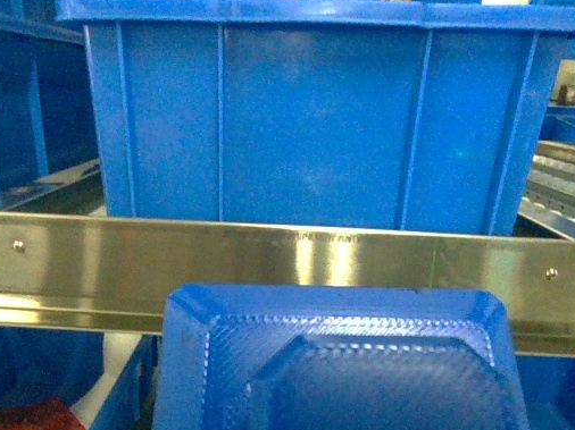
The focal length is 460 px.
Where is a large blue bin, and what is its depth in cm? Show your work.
Position in the image: (284, 111)
Opposite edges: (94, 104), (541, 121)
Apparent size = √((541 - 94)² + (121 - 104)²) = 447 px
True size ≈ 31.1 cm
Depth = focal length × true size / apparent size = 460 × 31.1 / 447 = 32.0 cm
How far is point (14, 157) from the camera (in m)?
0.422
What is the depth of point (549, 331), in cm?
34.8
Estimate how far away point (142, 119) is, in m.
0.326
